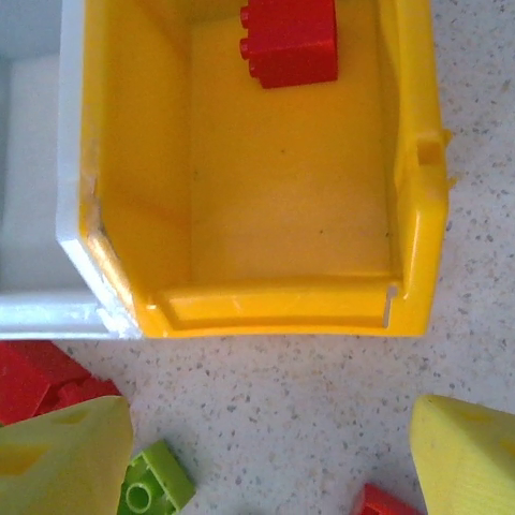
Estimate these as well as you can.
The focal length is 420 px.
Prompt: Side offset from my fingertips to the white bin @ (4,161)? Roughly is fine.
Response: Left: 158 millimetres

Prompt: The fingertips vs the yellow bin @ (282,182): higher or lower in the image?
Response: Lower

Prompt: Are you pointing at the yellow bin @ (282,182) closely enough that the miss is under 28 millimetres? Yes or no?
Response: Yes

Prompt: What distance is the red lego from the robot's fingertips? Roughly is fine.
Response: ~161 millimetres

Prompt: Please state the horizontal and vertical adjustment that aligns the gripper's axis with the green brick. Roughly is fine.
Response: Left: 52 millimetres / down: 108 millimetres

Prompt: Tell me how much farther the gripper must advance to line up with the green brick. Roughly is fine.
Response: ~59 millimetres

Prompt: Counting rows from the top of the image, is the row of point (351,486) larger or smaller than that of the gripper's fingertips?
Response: Larger

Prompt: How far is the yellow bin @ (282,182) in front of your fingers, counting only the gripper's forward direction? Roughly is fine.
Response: ~137 millimetres

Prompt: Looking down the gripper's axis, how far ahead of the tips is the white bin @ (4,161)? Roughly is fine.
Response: ~183 millimetres

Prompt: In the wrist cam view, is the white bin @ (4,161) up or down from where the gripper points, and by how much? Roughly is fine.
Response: Up: 15 millimetres

